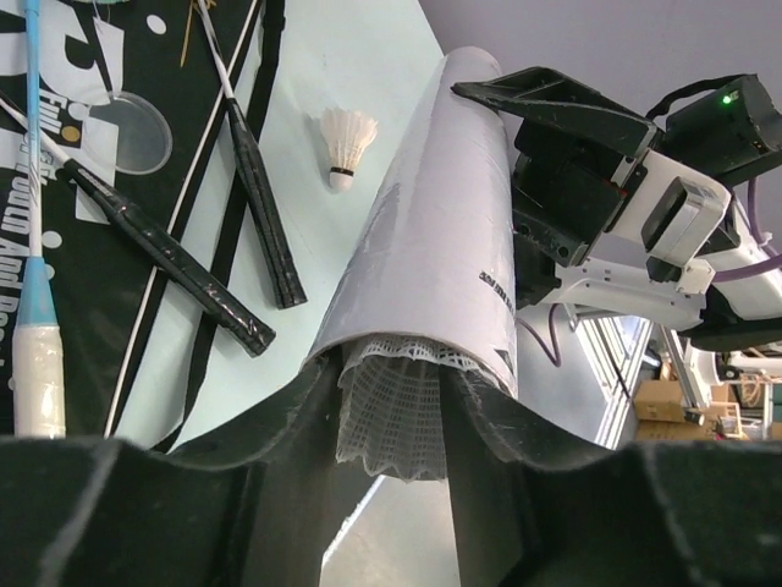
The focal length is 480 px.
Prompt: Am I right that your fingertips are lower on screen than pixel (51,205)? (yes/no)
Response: yes

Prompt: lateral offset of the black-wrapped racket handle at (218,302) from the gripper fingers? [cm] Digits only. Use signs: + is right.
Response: -14.7

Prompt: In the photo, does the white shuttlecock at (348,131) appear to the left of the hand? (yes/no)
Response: yes

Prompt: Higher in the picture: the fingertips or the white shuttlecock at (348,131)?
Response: the white shuttlecock at (348,131)

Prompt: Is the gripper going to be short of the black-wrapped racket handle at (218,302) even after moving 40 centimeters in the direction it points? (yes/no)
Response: no

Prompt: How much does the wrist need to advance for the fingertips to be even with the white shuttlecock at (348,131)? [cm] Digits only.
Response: 39.1

